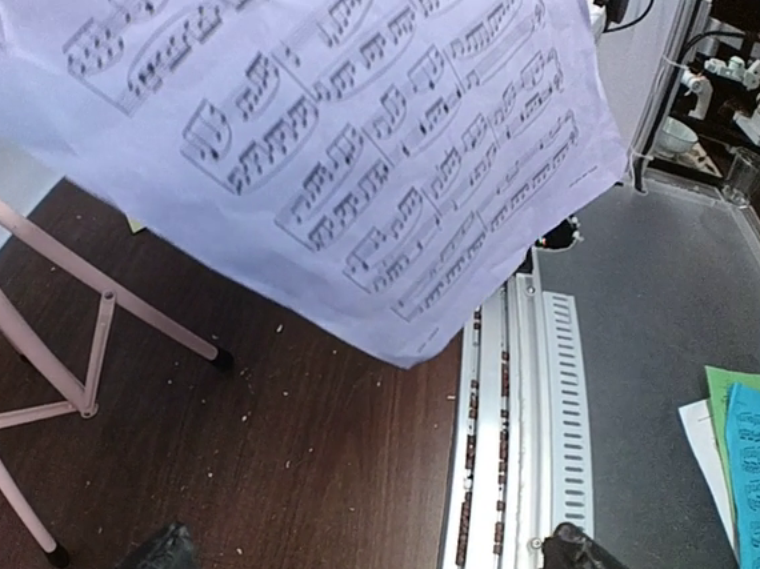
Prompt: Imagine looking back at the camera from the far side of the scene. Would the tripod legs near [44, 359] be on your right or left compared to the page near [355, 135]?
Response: right

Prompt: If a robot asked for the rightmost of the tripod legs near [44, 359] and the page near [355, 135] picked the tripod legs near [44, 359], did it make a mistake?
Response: yes

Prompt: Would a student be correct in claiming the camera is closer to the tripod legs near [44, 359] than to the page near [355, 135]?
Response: no

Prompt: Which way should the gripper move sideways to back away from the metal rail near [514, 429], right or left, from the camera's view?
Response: left

